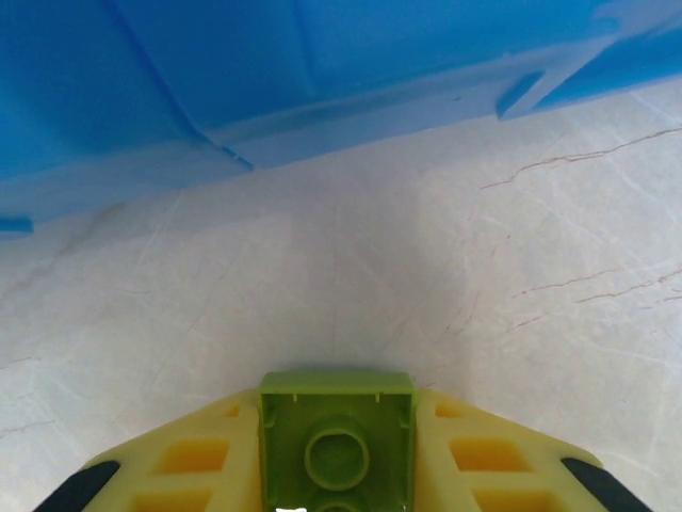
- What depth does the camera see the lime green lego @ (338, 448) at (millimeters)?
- 83 millimetres
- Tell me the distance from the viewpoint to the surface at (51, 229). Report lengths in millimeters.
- 97 millimetres
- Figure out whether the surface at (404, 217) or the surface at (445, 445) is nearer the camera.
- The surface at (445, 445)
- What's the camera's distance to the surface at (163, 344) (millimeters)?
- 98 millimetres
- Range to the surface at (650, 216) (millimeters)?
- 92 millimetres
